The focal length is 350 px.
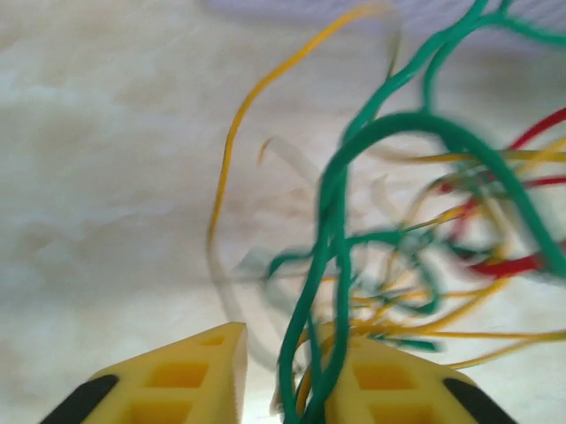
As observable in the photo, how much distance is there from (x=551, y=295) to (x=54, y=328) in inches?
11.46

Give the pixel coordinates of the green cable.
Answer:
(332,221)

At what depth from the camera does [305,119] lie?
7.95 inches

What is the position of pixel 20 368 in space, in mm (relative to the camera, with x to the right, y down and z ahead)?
(-114, 69, 154)

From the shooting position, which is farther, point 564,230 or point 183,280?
point 564,230

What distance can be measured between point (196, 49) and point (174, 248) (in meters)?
0.110

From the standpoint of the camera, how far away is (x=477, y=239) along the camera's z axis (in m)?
0.218

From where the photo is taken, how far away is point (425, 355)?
0.657 ft

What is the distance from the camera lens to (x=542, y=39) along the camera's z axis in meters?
0.252

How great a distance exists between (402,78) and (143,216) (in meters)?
0.175

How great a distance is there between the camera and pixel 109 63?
0.180 meters

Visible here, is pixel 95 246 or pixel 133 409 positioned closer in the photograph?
pixel 133 409

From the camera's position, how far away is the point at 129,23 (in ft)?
0.608

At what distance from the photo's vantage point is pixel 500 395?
8.18 inches

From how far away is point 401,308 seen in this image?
197 millimetres

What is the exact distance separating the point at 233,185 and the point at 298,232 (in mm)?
43

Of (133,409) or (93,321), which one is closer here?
(133,409)

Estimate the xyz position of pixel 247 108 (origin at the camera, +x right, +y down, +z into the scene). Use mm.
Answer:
(-17, -60, 194)
